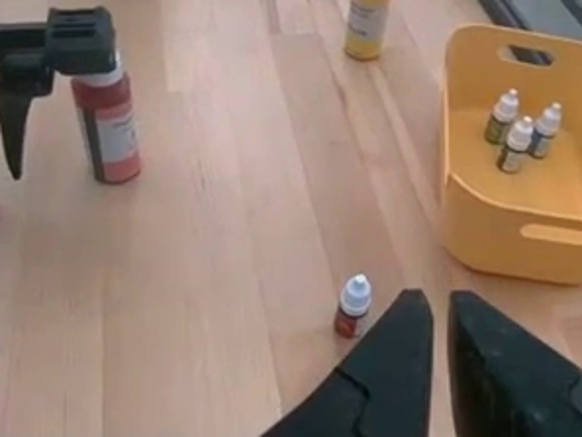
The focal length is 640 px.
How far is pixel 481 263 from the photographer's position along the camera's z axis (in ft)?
1.356

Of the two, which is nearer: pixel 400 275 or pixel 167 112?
pixel 400 275

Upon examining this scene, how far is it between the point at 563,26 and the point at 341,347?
2.394 m

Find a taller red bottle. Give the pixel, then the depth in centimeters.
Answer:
(102,120), 42.7 centimeters

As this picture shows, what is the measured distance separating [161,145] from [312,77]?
6.09 inches

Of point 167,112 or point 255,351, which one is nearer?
point 255,351

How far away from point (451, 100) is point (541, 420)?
1.621ft

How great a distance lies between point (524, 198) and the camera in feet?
1.573

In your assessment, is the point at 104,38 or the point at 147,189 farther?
the point at 147,189

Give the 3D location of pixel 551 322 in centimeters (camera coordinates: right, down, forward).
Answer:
(17.3, 6.9, 40.5)

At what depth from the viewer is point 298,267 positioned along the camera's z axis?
42.2 centimetres

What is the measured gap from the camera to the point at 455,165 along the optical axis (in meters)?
0.499

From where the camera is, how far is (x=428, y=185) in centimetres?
48.3

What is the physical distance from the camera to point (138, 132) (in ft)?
1.642

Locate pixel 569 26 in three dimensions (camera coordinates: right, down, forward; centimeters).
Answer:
(109.0, -75.3, 238.2)

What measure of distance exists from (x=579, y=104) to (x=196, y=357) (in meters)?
0.365

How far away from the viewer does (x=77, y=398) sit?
353mm

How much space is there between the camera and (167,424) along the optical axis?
345 millimetres
